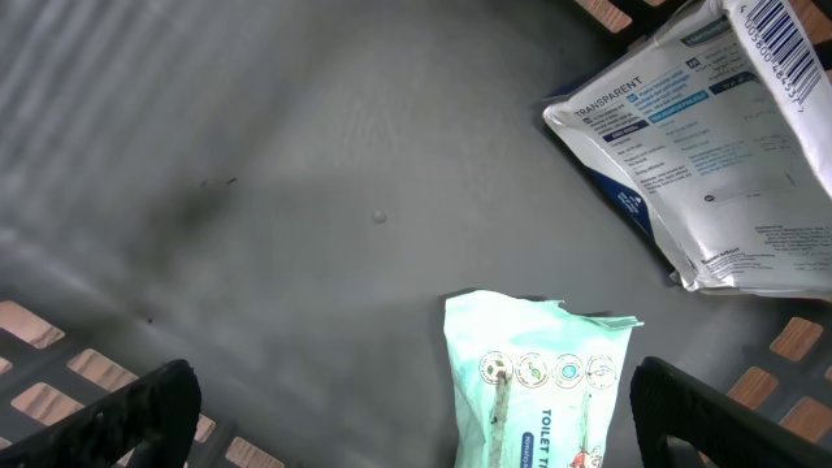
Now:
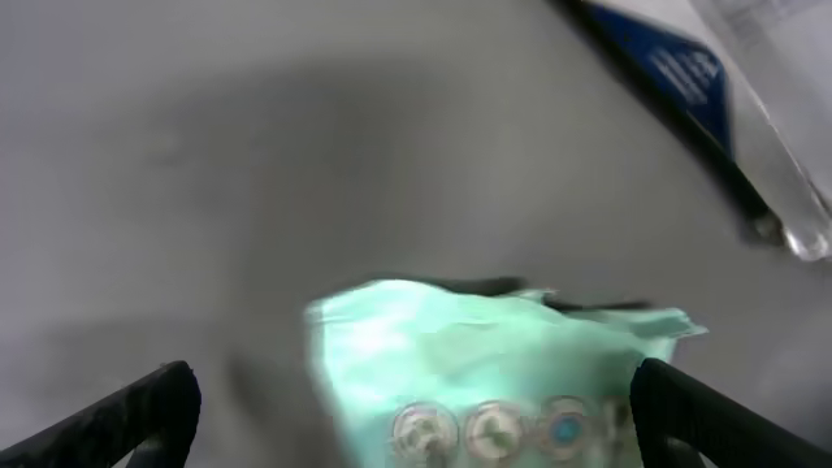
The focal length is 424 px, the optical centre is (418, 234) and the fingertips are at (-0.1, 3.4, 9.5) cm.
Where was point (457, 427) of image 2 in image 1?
[512, 365]
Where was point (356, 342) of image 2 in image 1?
[462, 320]
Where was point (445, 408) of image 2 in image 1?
[506, 355]
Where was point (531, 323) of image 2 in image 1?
[553, 316]
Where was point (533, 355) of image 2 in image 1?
[554, 332]
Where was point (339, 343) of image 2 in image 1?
[453, 320]
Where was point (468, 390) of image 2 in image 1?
[519, 347]
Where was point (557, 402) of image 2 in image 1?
[564, 356]
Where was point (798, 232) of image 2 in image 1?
[686, 278]
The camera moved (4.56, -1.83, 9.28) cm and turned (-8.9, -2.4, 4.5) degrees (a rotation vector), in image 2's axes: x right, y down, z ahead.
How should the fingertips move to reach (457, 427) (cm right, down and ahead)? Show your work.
Same point in image 1: (512, 365)
Lens distortion: small
Corrected for the turn = (512, 365) rotated by (8.9, 2.4, -4.5) degrees = (535, 288)
Shift in y = 288 - 427 = -139 px
Pixels from centre = 288 - 234 = 54 px
Depth = (focal length * move down - pixels from centre * move ahead) / shift = (424 * (-1.83) - 54 * 9.28) / (-139) = (-775.92 - 501.12) / (-139) = -1277.04 / (-139) = 9.2 cm
Right of the camera = (x - centre x) * depth / focal length = (457 - 418) * 9.2 / 424 = 0.8 cm
Down from the camera = (y - centre y) * depth / focal length = (427 - 234) * 9.2 / 424 = 4.2 cm
From the fingertips = (right, down, depth) - fingertips = (0.8, 4.2, 9.2) - (-0.1, 3.4, 9.5) = (0.9, 0.8, -0.3) cm
Would closing now pinch that exact spot? yes
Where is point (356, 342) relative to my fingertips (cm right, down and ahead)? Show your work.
Same point in image 1: (462, 320)
Lens distortion: small
Corrected for the turn = (462, 320) rotated by (8.9, 2.4, -4.5) degrees = (483, 249)
Shift in x = 483 - 356 = 127 px
Pixels from centre = 483 - 418 = 65 px
Depth = (focal length * move right - pixels from centre * move ahead) / shift = (424 * 4.56 - 65 * 9.28) / 127 = (1933.44 - 603.2) / 127 = 1330.24 / 127 = 10.5 cm
Right of the camera = (x - centre x) * depth / focal length = (356 - 418) * 10.5 / 424 = -1.5 cm
Down from the camera = (y - centre y) * depth / focal length = (342 - 234) * 10.5 / 424 = 2.7 cm
From the fingertips = (right, down, depth) - fingertips = (-1.5, 2.7, 10.5) - (-0.1, 3.4, 9.5) = (-1.4, -0.7, 1.0) cm
Would closing now pinch that exact spot? maybe
